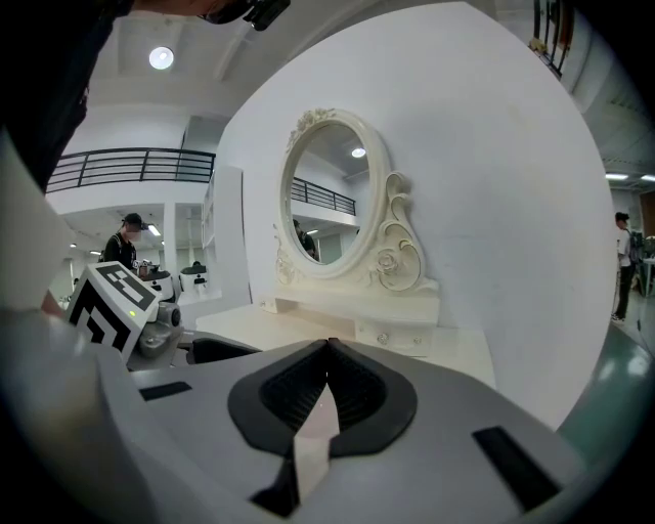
What's the z-distance of the spot at pixel column 309, row 325 from the camera? -> Roughly 0.484 meters
Say which is nearer to the lens: the spot at pixel column 245, row 141 or the spot at pixel column 437, row 234. -> The spot at pixel column 437, row 234
I'd like the distance from the camera to the spot at pixel column 232, row 203. -> Roughly 1.166 meters
The spot at pixel column 254, row 266 vs the spot at pixel column 197, row 211, which is nearer the lens? -> The spot at pixel column 254, row 266
If I'm looking through this camera, how far away is the spot at pixel column 220, row 263? -> Roughly 1.094 meters
How far is the spot at pixel column 245, row 141 to the spot at pixel column 197, row 211? -> Roughly 2.560 meters
Work out how far the spot at pixel column 309, row 325 is from the spot at pixel column 220, row 263. -> Roughly 1.026 meters
